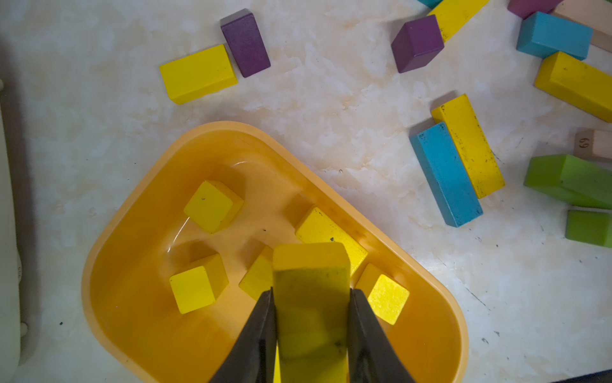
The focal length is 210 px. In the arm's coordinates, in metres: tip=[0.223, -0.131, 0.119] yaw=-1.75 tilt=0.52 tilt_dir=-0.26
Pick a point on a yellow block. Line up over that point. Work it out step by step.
Yellow block: pixel (311, 265)
Where the gripper would land: (308, 304)
Gap right in the picture: about 0.001 m
Gap up in the picture: about 0.022 m
Picture right, in the arm's axes = (cos(yaw), sin(yaw)) = (cos(-1.75), sin(-1.75)) = (-0.178, -0.984)
Picture up, in the arm's axes = (-sin(yaw), cos(yaw)) = (0.984, -0.178)
Move = gap right * picture right + gap up * picture up = 0.001 * (-0.178, -0.984) + 0.022 * (0.984, -0.178) = (0.021, -0.005) m
Goal = tip + move = (0.223, -0.131) + (0.021, -0.005) = (0.244, -0.136) m
Distance to move = sqrt(0.021^2 + (-0.005)^2) = 0.022 m
Lined up before the move (within 0.02 m)? 0.022 >= 0.02, so no
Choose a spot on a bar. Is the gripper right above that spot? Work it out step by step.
Bar: pixel (469, 146)
Where the gripper would land: (308, 304)
Gap right in the picture: about 0.155 m
Gap up in the picture: about 0.087 m
Picture right, in the arm's axes = (cos(yaw), sin(yaw)) = (cos(-1.75), sin(-1.75)) = (-0.178, -0.984)
Picture up, in the arm's axes = (-sin(yaw), cos(yaw)) = (0.984, -0.178)
Move = gap right * picture right + gap up * picture up = 0.155 * (-0.178, -0.984) + 0.087 * (0.984, -0.178) = (0.058, -0.168) m
Goal = tip + move = (0.223, -0.131) + (0.058, -0.168) = (0.281, -0.299) m
Distance to move = sqrt(0.058^2 + (-0.168)^2) = 0.178 m
Lined up (within 0.02 m)? 0.178 >= 0.02, so no
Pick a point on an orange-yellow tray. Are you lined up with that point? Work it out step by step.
Orange-yellow tray: pixel (231, 128)
Where the gripper would land: (308, 304)
Gap right in the picture: about -0.048 m
Gap up in the picture: about 0.087 m
Picture right, in the arm's axes = (cos(yaw), sin(yaw)) = (cos(-1.75), sin(-1.75)) = (-0.178, -0.984)
Picture up, in the arm's axes = (-sin(yaw), cos(yaw)) = (0.984, -0.178)
Move = gap right * picture right + gap up * picture up = -0.048 * (-0.178, -0.984) + 0.087 * (0.984, -0.178) = (0.094, 0.032) m
Goal = tip + move = (0.223, -0.131) + (0.094, 0.032) = (0.317, -0.099) m
Distance to move = sqrt(0.094^2 + 0.032^2) = 0.099 m
Lined up (within 0.02 m)? 0.099 >= 0.02, so no
